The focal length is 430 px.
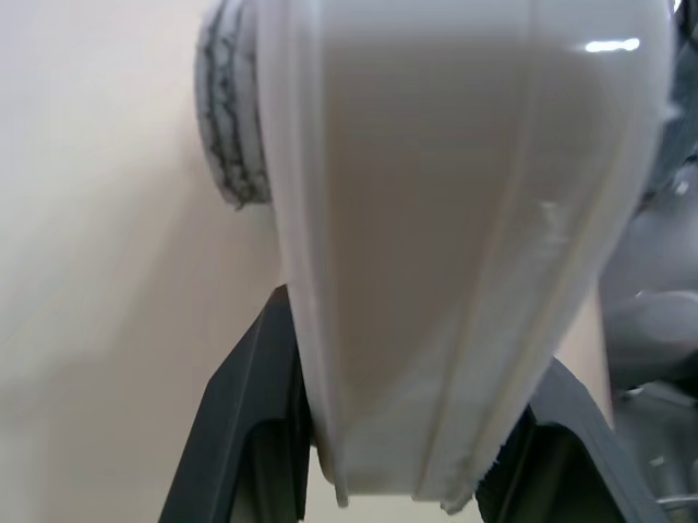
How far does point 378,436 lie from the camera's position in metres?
0.064

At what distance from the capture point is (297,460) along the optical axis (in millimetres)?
64

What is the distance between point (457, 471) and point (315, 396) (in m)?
0.025

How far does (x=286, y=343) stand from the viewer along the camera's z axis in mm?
66

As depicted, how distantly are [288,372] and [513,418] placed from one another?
32mm

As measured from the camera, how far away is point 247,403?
2.37 inches

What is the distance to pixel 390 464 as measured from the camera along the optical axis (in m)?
0.066

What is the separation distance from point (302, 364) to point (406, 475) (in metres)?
0.025

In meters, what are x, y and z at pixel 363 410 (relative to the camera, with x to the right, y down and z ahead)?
(0.002, 0.022, 0.063)

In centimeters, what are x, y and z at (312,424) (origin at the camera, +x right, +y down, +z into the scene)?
(-0.6, 2.6, 6.8)

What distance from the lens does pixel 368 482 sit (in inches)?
2.71

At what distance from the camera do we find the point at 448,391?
0.060 m

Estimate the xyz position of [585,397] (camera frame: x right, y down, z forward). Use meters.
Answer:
(0.034, 0.019, 0.061)

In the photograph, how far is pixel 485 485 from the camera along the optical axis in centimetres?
6.5

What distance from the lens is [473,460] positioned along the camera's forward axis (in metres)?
0.064

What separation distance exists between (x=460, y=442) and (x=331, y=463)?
21 millimetres
